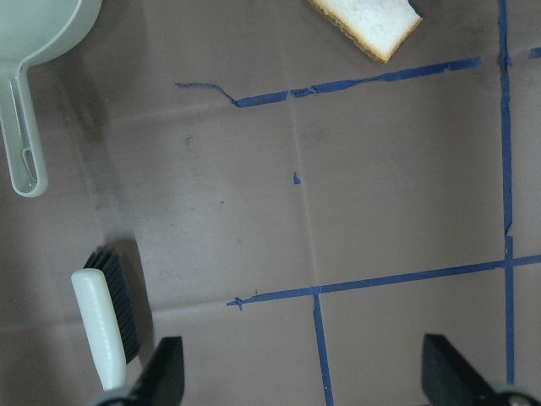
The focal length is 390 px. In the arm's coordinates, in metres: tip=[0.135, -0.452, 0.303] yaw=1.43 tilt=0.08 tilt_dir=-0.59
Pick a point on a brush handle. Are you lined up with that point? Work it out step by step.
Brush handle: pixel (89, 282)
Spot straight below the gripper: (291, 204)
Error right in the image ≈ -0.224 m
Error up in the image ≈ -0.073 m
Image right, in the arm's axes = (cos(yaw), sin(yaw)) = (cos(1.43), sin(1.43)) = (0.140, 0.990)
Image up, in the arm's axes = (-sin(yaw), cos(yaw)) = (-0.990, 0.140)
Move = error right × image right + error up × image up = -0.224 × (0.140, 0.990) + (-0.073) × (-0.990, 0.140) = (0.041, -0.232) m
Goal = tip + move = (0.135, -0.452) + (0.041, -0.232) = (0.176, -0.684) m
Length of the move = √(0.041² + (-0.232)²) = 0.236 m
Lined up (within 0.02 m)? 0.236 ≥ 0.02, so no
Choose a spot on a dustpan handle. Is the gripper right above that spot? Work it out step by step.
Dustpan handle: pixel (18, 118)
Spot straight below the gripper: (291, 204)
Error right in the image ≈ -0.266 m
Error up in the image ≈ 0.106 m
Image right, in the arm's axes = (cos(yaw), sin(yaw)) = (cos(1.43), sin(1.43)) = (0.140, 0.990)
Image up, in the arm's axes = (-sin(yaw), cos(yaw)) = (-0.990, 0.140)
Move = error right × image right + error up × image up = -0.266 × (0.140, 0.990) + 0.106 × (-0.990, 0.140) = (-0.142, -0.249) m
Goal = tip + move = (0.135, -0.452) + (-0.142, -0.249) = (-0.007, -0.701) m
Length of the move = √((-0.142)² + (-0.249)²) = 0.287 m
Lined up (within 0.02 m)? 0.287 ≥ 0.02, so no
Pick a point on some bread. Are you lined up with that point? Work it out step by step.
Bread: pixel (378, 24)
Spot straight below the gripper: (291, 204)
Error right in the image ≈ 0.093 m
Error up in the image ≈ 0.191 m
Image right, in the arm's axes = (cos(yaw), sin(yaw)) = (cos(1.43), sin(1.43)) = (0.140, 0.990)
Image up, in the arm's axes = (-sin(yaw), cos(yaw)) = (-0.990, 0.140)
Move = error right × image right + error up × image up = 0.093 × (0.140, 0.990) + 0.191 × (-0.990, 0.140) = (-0.176, 0.119) m
Goal = tip + move = (0.135, -0.452) + (-0.176, 0.119) = (-0.041, -0.333) m
Length of the move = √((-0.176)² + 0.119²) = 0.212 m
Lined up (within 0.02 m)? 0.212 ≥ 0.02, so no
